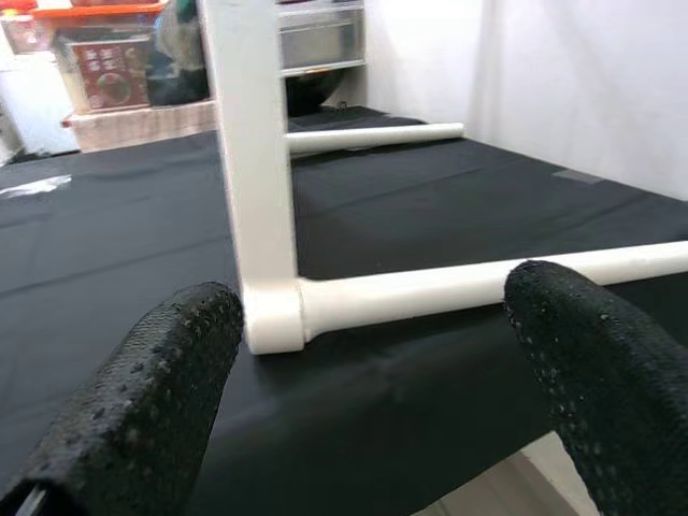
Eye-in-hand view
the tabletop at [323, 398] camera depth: 28 centimeters
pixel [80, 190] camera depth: 66 centimeters
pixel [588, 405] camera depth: 7 centimeters
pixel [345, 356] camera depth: 31 centimeters
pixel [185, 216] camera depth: 54 centimeters
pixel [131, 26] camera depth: 121 centimeters
